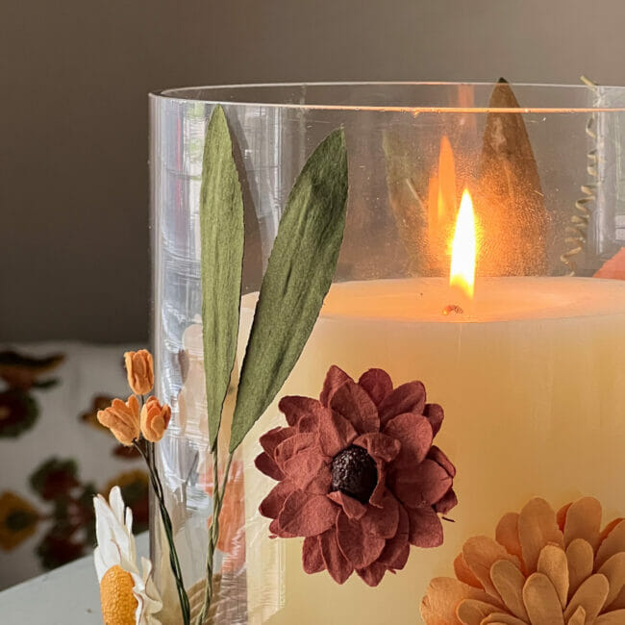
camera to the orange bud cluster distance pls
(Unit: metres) Maybe 0.378 metres.
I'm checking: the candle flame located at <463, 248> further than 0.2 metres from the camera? yes
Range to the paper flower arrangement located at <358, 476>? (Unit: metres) I'd estimate 0.324 metres.
